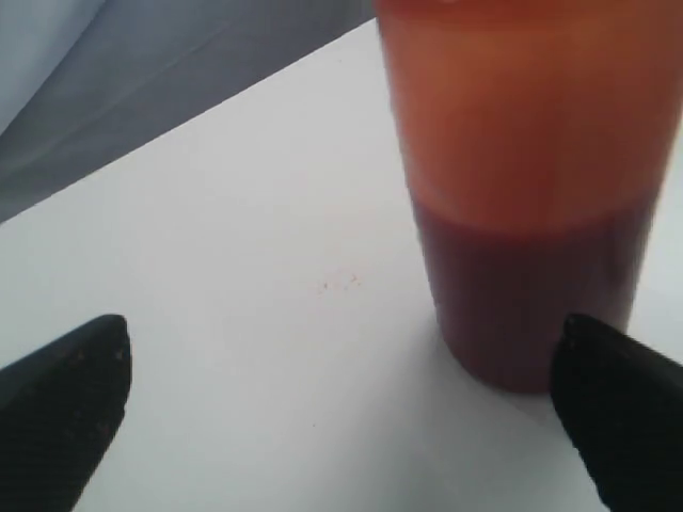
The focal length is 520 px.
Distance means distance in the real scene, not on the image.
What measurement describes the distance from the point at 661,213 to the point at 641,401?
17.7cm

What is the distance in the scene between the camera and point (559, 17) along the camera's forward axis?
0.328 feet

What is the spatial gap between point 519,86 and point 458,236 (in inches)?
1.97

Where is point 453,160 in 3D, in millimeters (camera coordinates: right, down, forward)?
(28, -18, 131)

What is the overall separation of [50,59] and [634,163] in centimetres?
81.1

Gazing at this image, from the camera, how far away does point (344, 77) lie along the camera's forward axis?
37.5 centimetres

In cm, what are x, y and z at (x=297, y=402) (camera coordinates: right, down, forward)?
(-1.7, 7.0, 21.5)

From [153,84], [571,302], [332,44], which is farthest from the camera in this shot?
[153,84]

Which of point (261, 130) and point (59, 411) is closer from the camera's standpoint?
point (59, 411)

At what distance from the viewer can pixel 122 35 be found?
2.601ft

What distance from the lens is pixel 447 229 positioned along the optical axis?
150 millimetres

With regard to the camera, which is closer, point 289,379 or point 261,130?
point 289,379

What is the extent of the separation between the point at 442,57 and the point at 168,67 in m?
0.84

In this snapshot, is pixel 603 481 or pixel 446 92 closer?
pixel 603 481

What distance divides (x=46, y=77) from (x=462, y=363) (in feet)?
2.51

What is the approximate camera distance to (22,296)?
302mm

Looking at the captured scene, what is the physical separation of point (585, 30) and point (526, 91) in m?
0.01

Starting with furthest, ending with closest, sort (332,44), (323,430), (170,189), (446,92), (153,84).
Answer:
(153,84)
(332,44)
(170,189)
(323,430)
(446,92)

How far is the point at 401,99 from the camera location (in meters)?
0.13

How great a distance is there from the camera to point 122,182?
13.99 inches

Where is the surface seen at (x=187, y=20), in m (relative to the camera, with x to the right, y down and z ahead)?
(-0.243, -0.338, 0.846)

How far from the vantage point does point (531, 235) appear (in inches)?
5.33

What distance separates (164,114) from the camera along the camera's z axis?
893 mm
